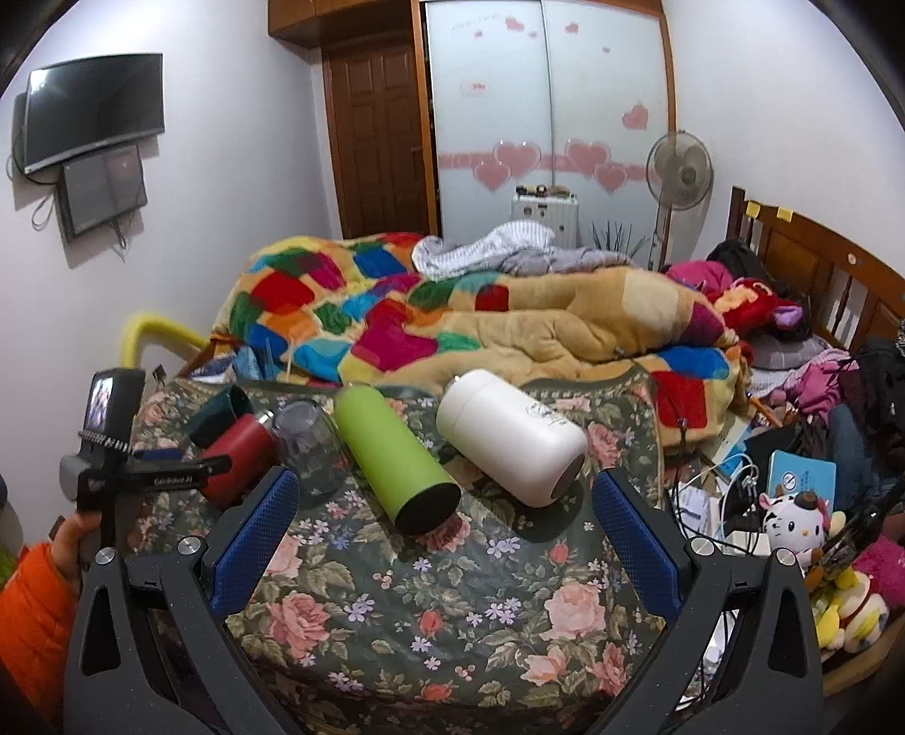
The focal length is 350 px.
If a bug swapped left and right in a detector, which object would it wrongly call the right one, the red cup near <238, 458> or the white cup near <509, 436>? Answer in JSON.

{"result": "the red cup"}

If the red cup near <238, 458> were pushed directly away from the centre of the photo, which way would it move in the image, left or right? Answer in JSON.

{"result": "left"}

